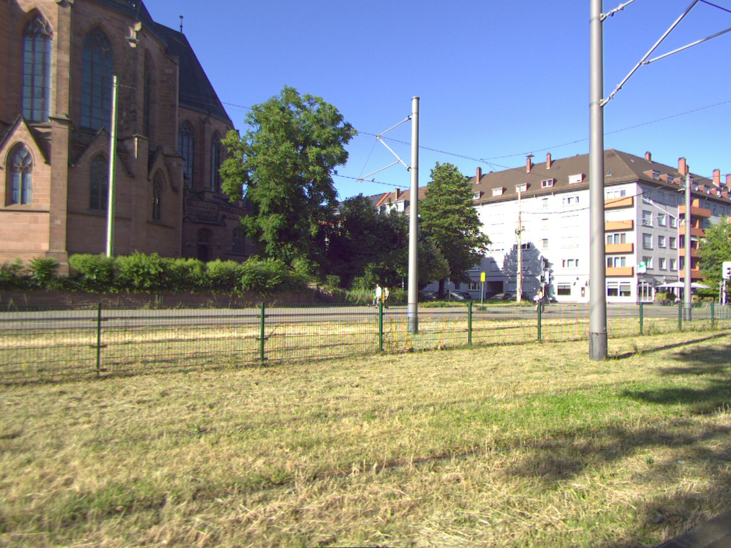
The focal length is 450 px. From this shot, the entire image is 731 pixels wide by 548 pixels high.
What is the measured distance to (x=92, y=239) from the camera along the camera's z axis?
30192 mm

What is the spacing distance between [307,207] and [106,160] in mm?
17964

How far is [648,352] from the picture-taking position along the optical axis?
10791mm

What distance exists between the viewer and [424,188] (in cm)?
5574

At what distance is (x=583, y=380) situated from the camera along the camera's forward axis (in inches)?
288

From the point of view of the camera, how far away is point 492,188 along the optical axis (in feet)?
240

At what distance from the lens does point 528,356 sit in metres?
9.05

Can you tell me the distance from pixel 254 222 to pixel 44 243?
14383 millimetres

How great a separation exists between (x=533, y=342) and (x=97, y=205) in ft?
99.8

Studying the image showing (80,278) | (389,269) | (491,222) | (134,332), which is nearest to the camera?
(134,332)

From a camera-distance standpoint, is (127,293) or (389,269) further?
(389,269)

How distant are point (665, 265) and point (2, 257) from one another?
72219mm

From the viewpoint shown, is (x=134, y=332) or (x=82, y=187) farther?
(x=82, y=187)

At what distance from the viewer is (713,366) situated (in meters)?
8.94

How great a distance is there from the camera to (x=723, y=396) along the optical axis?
6.20 meters

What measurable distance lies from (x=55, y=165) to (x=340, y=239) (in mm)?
23078

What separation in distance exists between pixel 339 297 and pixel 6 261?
829 inches

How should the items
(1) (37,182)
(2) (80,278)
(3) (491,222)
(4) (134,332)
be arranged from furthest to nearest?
(3) (491,222) → (1) (37,182) → (2) (80,278) → (4) (134,332)

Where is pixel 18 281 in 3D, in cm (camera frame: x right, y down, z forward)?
(-1823, 39, 2328)

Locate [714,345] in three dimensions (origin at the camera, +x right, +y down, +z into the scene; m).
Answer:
(9.32, 1.85, 12.19)

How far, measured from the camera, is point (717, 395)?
6335 millimetres

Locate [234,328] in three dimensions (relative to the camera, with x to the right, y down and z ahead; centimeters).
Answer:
(-453, 180, 1545)

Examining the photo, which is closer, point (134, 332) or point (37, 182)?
point (134, 332)
